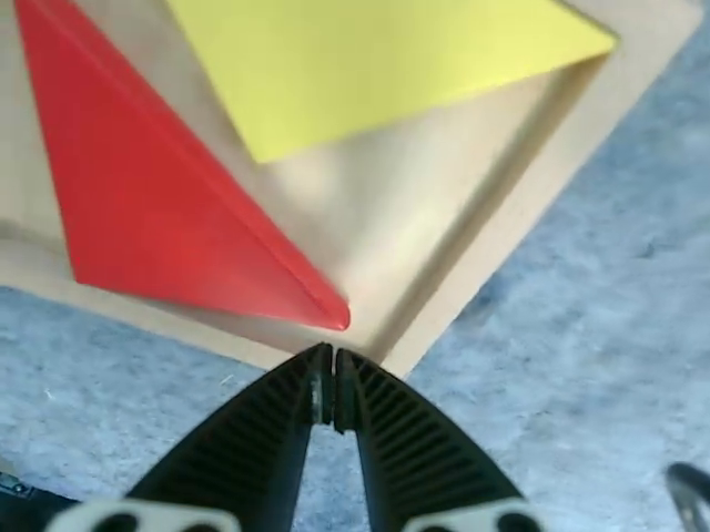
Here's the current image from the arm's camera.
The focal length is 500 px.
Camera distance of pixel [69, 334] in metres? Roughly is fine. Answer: 0.15
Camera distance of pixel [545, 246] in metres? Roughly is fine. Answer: 0.12
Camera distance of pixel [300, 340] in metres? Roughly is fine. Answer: 0.14
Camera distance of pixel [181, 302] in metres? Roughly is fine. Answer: 0.13
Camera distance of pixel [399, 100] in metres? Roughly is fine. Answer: 0.09
